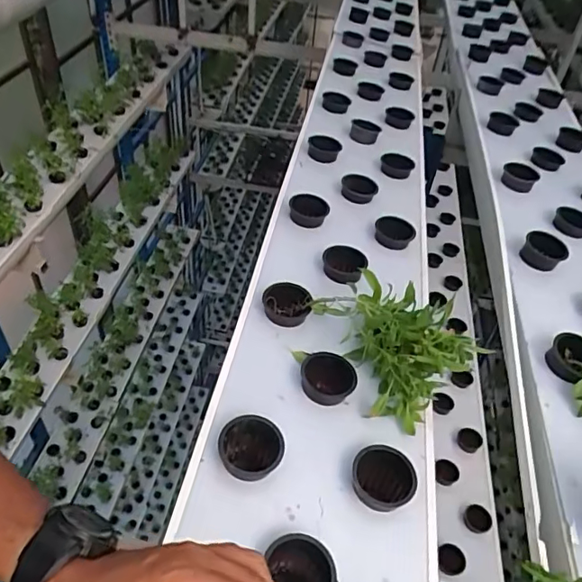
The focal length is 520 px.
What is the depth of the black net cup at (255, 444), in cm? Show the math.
Endpoints: (217, 447), (285, 447)
Real size: about 8.3 cm
Apparent size = 285 - 217 = 68 px
Depth = focal length * real size / apparent size = 520 * 8.3 / 68 = 63.5 cm
